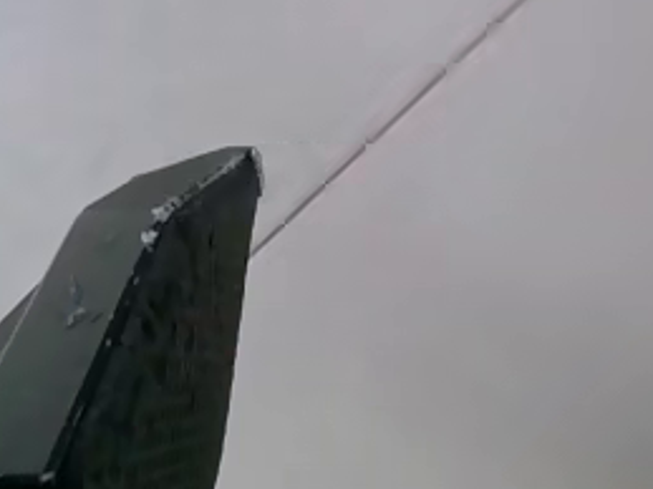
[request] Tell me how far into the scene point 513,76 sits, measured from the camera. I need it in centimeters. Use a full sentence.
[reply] Relative to the camera, point 513,76 sits at a depth of 36.7 centimeters.
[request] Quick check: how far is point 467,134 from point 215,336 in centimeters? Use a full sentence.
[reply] The estimated distance from point 215,336 to point 467,134 is 26.8 centimeters.
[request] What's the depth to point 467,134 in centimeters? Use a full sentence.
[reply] Point 467,134 appears at a camera distance of 34.7 centimeters.
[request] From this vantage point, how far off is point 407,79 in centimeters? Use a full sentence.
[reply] The range from the camera to point 407,79 is 35.5 centimeters.
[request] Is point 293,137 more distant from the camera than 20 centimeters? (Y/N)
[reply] Y
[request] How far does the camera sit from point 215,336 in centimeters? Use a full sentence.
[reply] The distance between the camera and point 215,336 comes out to 8.9 centimeters.
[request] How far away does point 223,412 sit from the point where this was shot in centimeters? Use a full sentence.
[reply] The camera sees point 223,412 at a depth of 9.3 centimeters.
